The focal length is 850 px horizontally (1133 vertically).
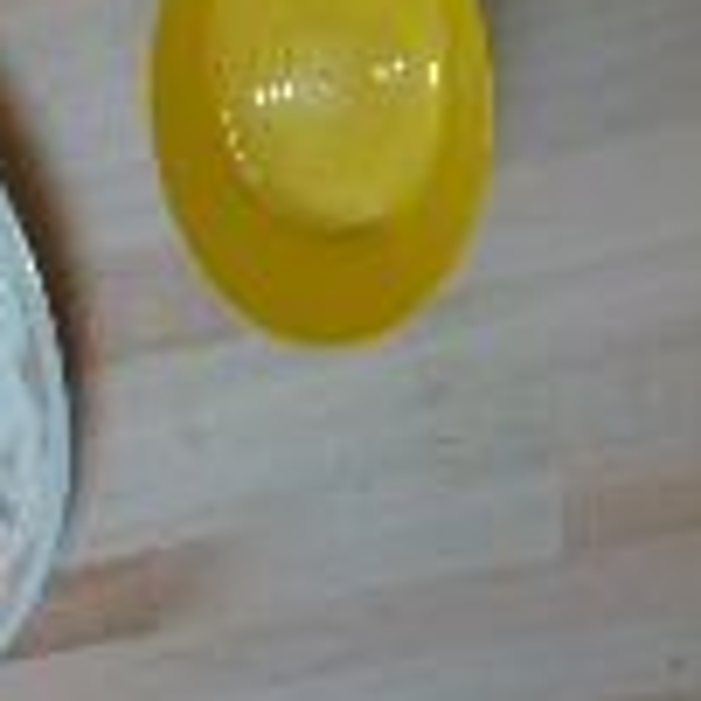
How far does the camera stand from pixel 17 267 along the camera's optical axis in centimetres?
34.0

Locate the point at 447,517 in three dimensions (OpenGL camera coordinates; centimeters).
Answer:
(4.4, -5.7, -38.8)

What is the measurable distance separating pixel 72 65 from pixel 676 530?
0.968 ft

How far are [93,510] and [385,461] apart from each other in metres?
0.132

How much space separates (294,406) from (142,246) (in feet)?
0.263

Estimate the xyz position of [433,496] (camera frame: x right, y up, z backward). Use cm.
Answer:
(3.8, -4.9, -38.4)

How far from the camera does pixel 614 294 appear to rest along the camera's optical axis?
35.3cm

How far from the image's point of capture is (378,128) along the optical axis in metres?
0.330

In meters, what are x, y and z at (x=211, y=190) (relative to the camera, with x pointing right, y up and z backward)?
(-0.051, 0.044, -0.322)

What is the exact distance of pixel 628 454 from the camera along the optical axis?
0.376m

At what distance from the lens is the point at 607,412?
1.213 feet

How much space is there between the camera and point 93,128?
1.101 ft

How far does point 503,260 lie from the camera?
34.9 centimetres

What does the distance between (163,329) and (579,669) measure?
232 millimetres

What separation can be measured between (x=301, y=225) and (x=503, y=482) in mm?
127

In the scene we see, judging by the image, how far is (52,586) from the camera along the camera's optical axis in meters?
0.404

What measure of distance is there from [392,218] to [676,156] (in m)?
0.113

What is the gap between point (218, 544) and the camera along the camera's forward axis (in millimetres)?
395
